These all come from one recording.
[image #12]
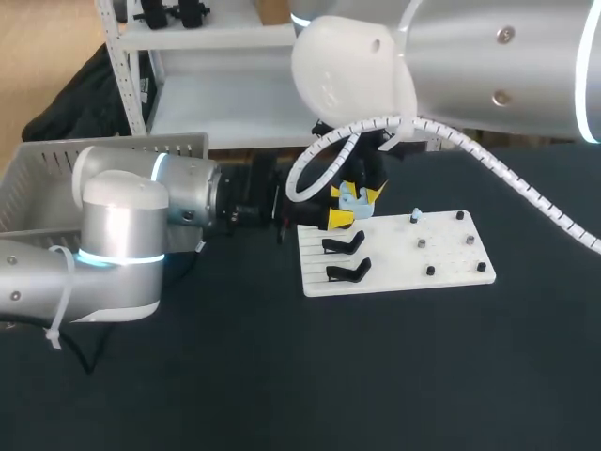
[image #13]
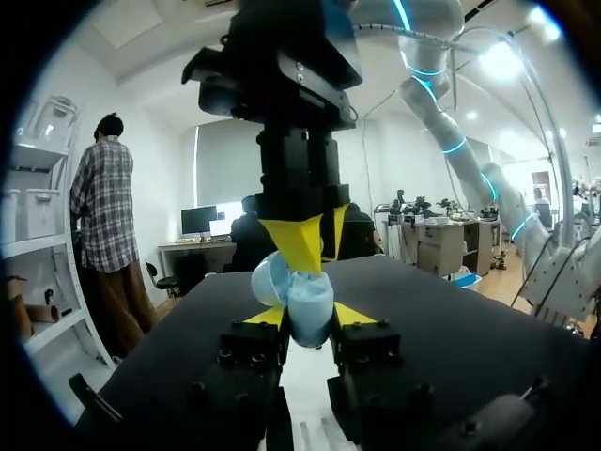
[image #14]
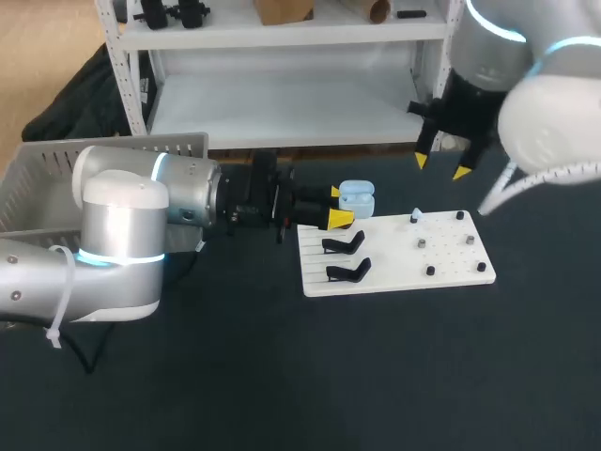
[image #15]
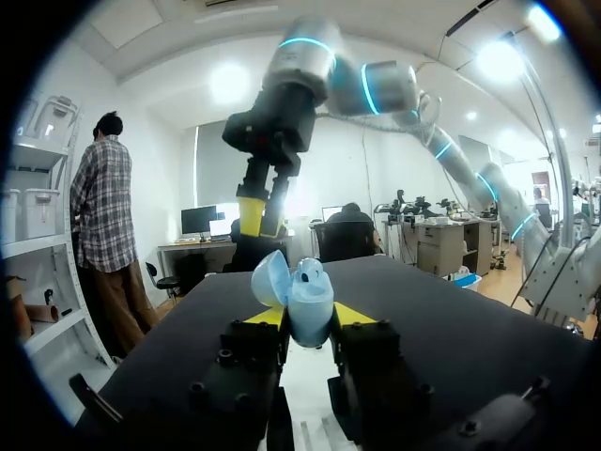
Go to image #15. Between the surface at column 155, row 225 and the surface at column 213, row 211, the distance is 0.79 meters.
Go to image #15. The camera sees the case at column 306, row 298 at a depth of 0.10 meters.
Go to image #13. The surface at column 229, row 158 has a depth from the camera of 2.53 meters.
